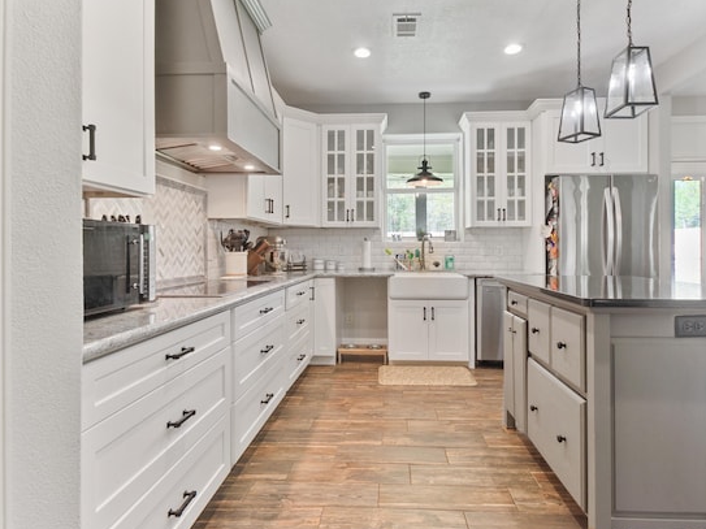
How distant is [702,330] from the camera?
150 centimetres

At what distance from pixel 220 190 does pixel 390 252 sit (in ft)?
7.11

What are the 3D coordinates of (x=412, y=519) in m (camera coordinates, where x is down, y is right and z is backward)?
(1.03, 0.24, -1.79)

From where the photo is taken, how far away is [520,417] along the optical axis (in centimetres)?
239

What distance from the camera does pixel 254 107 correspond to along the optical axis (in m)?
2.60

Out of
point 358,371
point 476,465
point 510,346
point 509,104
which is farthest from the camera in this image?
point 509,104

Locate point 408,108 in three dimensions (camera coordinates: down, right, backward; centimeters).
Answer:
(-174, 63, -492)

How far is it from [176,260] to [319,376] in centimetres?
169

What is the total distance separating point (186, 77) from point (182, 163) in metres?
0.80

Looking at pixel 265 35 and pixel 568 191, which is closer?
pixel 265 35

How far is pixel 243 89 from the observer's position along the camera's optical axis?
238 cm

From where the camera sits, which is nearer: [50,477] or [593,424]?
[50,477]

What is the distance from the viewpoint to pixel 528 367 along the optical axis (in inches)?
89.5

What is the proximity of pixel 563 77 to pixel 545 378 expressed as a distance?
133 inches

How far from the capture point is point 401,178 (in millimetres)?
5117

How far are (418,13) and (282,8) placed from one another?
3.08 feet

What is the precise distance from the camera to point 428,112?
4.90 metres

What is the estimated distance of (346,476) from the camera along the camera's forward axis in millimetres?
2128

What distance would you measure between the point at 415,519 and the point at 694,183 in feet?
15.1

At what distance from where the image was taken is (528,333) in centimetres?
230

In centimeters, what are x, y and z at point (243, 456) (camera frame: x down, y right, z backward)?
(101, -57, -235)

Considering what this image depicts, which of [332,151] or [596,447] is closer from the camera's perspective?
[596,447]

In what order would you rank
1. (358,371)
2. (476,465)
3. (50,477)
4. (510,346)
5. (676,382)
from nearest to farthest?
(50,477) → (676,382) → (476,465) → (510,346) → (358,371)
